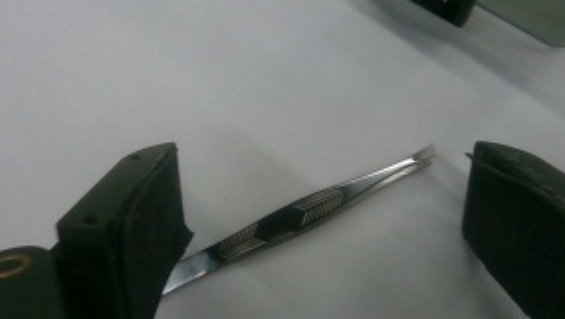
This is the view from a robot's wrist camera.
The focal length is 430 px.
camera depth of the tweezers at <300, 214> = 10.5 centimetres
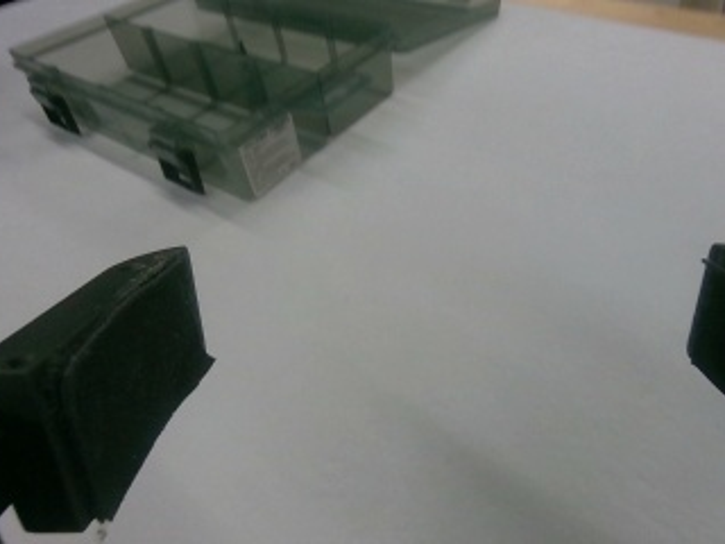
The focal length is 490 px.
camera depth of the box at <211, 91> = 32.4 centimetres
